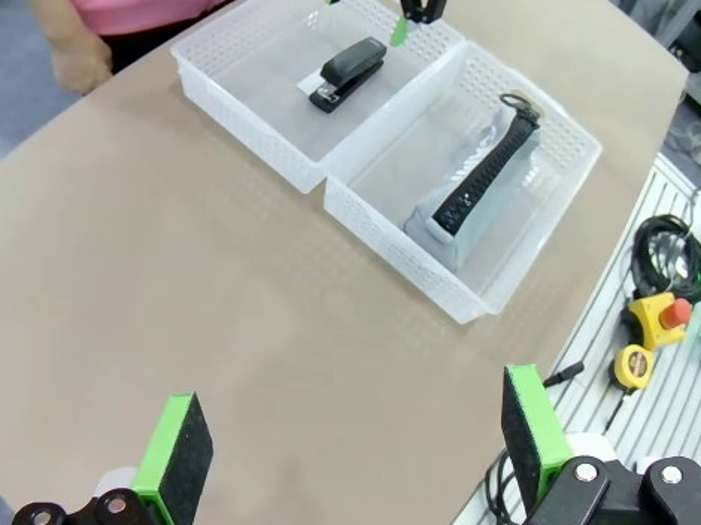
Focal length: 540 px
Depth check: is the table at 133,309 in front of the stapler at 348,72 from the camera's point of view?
yep

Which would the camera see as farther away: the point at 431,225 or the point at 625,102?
the point at 625,102

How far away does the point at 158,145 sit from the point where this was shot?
approximately 22.0 inches

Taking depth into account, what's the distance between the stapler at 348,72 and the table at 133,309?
approximately 14.1 inches

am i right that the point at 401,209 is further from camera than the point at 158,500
yep

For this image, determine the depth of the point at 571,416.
approximately 27.1 inches

